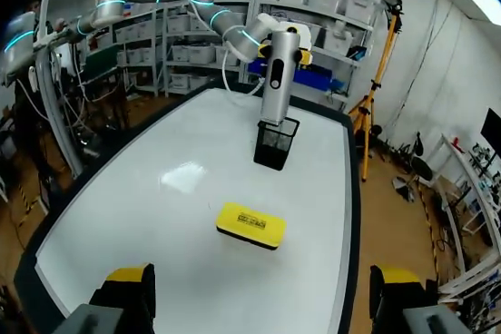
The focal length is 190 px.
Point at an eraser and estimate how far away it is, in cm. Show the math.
Pixel: (250, 226)
Endpoints: (218, 214), (282, 236)
Apparent span = sqrt((282 - 218)^2 + (236 - 214)^2) = 68 px
Real span: about 11.0 cm
Distance from the camera = focal length * real span / apparent span = 190 * 11.0 / 68 = 30.7 cm
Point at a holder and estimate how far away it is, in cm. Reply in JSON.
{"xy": [276, 144], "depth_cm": 39.3}
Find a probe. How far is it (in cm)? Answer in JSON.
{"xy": [278, 76], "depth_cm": 29.5}
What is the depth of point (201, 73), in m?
2.077
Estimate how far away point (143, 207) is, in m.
0.315
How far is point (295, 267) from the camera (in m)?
0.287
